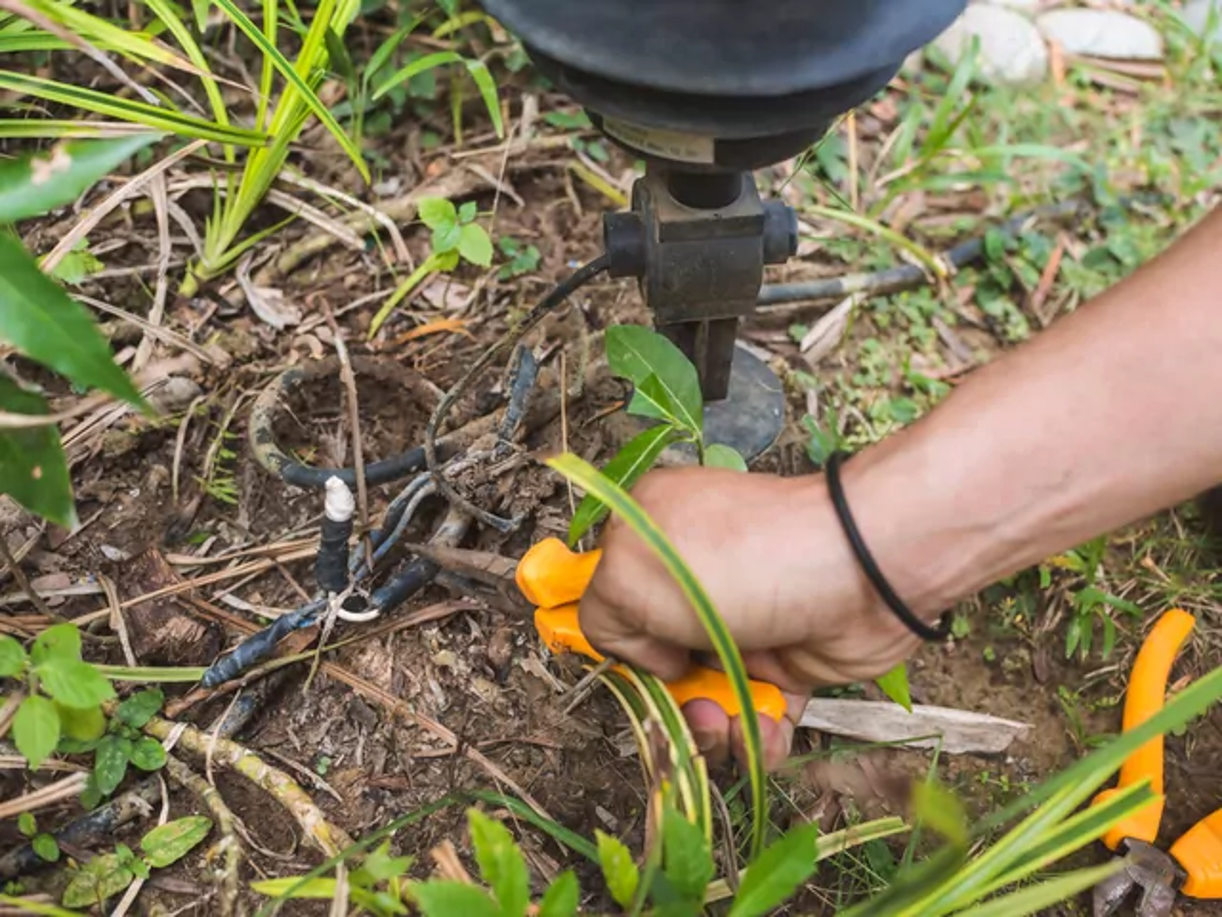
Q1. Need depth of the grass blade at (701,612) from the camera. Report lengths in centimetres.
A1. 42.3 cm.

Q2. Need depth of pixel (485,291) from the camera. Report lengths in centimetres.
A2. 65.4 cm.

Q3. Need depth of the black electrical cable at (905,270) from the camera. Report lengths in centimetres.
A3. 68.5 cm.

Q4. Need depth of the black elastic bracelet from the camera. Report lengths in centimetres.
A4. 44.2 cm.

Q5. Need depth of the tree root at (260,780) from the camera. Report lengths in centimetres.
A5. 51.1 cm.

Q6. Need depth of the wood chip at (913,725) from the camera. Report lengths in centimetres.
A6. 55.5 cm.

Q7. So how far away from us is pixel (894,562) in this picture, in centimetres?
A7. 44.6 cm.

